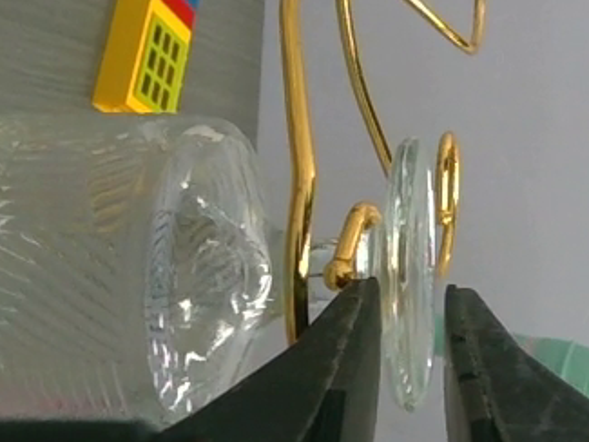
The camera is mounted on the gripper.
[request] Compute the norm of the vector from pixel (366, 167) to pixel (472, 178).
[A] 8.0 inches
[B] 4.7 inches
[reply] B
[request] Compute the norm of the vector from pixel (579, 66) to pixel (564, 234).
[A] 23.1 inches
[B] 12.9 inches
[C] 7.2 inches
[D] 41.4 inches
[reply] C
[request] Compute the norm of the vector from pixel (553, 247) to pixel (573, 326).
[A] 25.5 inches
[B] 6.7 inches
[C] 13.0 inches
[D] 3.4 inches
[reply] D
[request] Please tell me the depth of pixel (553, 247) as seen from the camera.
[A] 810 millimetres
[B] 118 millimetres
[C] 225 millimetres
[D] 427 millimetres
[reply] A
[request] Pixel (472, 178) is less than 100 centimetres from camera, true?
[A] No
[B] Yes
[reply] B
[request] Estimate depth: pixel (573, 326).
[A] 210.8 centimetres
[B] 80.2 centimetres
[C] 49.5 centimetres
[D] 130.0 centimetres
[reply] B
